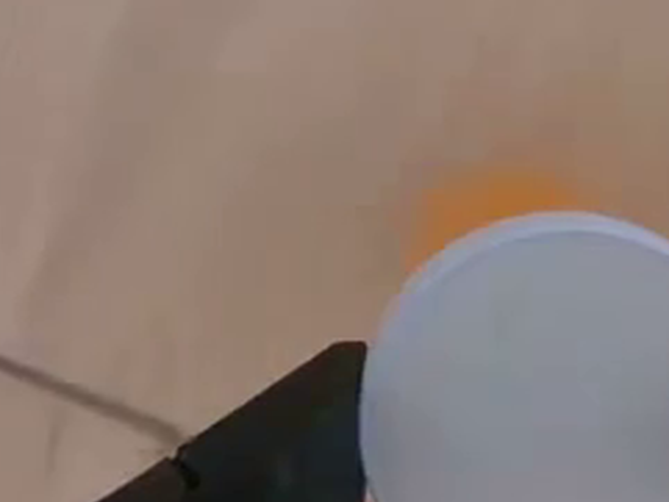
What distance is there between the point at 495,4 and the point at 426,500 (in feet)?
0.427

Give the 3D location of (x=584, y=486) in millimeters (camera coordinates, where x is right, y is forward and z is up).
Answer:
(26, 92, -25)

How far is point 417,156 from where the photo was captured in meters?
0.205

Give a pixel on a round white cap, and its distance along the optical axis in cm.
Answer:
[562, 445], 9.2 cm

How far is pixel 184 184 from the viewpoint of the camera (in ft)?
0.710

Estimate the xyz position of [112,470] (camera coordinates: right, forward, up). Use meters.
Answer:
(-0.053, 0.234, -0.054)

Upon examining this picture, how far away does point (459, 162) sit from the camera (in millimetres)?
203

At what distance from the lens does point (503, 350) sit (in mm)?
91

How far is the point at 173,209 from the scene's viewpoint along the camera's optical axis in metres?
0.218

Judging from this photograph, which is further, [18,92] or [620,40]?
[18,92]

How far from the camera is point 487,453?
9.3 cm

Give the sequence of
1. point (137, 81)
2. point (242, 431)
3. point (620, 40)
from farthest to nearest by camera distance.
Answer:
1. point (137, 81)
2. point (620, 40)
3. point (242, 431)

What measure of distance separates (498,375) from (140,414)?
154mm

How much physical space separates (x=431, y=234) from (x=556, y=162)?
0.033 m

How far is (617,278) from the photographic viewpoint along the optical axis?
0.285ft

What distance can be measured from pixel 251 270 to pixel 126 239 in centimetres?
3.0

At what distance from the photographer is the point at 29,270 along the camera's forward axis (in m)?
0.227

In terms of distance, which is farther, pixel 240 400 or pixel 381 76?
pixel 240 400
